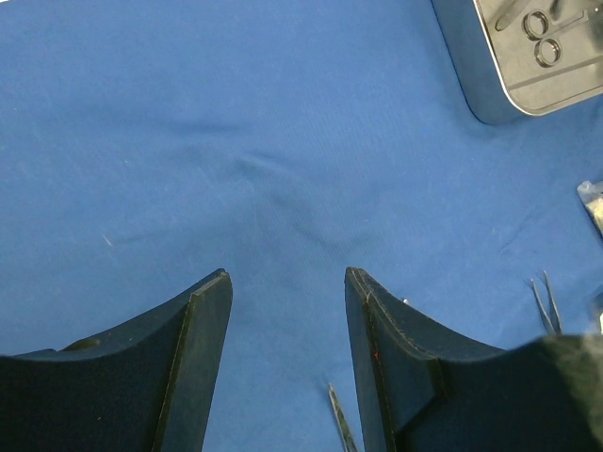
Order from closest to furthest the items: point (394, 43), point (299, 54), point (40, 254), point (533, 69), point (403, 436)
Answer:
point (403, 436) < point (40, 254) < point (299, 54) < point (394, 43) < point (533, 69)

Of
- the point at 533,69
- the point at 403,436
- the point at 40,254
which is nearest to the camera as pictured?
the point at 403,436

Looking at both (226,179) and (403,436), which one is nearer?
(403,436)

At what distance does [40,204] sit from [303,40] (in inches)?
8.31

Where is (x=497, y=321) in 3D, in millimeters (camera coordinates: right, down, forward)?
(157, 74, 300)

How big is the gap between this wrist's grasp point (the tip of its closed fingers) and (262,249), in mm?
109

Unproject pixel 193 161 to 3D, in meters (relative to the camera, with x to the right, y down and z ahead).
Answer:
(-0.075, -0.047, 0.248)

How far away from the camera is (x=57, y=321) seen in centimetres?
22.0

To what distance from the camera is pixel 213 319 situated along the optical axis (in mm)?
118

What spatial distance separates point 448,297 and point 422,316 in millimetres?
216

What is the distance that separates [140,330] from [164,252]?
0.541 feet

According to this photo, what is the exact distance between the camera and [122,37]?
0.793 ft

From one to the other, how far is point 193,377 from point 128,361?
1.51 inches

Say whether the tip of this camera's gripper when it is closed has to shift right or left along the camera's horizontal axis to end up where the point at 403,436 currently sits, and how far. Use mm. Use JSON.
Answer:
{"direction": "right", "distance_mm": 26}

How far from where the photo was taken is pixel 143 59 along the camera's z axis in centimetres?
24.4

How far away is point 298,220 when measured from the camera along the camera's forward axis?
10.37 inches

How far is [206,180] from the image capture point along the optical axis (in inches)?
9.80

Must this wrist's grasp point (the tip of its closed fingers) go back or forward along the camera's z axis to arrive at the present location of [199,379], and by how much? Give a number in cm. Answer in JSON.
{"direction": "back", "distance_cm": 4.7}

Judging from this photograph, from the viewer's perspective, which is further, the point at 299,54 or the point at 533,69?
the point at 533,69

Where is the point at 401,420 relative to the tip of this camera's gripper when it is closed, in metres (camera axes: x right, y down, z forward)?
(0.025, 0.017, -0.081)

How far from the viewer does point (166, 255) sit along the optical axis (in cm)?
23.9

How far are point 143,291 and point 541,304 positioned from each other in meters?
0.314

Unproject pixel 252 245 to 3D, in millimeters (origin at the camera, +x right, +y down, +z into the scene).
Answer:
(-36, 10, 254)

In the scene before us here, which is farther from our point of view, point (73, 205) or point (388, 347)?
point (73, 205)

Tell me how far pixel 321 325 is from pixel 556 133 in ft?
0.910

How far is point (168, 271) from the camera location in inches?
9.38

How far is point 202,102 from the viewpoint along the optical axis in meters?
0.252
